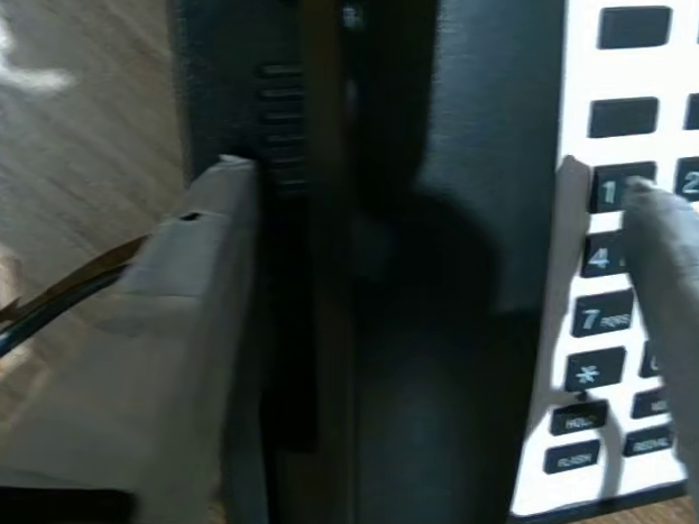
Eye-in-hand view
From where the picture was taken, the spot at (60,147) is about 16.4 centimeters away.
From where the picture was taken, the spot at (605,266) is about 16.5 centimeters away.
From where the picture was taken, the spot at (237,161) is about 14.6 centimeters away.
From where the picture was taken, the spot at (563,402) is about 17.8 centimeters away.
From where the picture was taken, the spot at (585,434) is about 18.4 centimeters away.
